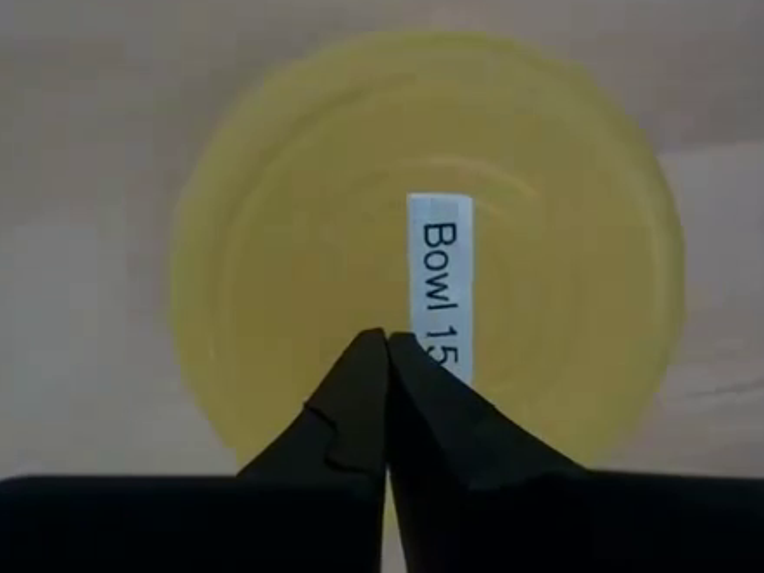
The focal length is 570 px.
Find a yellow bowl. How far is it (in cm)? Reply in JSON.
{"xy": [414, 111], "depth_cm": 13.3}
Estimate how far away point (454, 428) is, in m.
0.069
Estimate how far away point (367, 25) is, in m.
0.131
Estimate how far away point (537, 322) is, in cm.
14.4
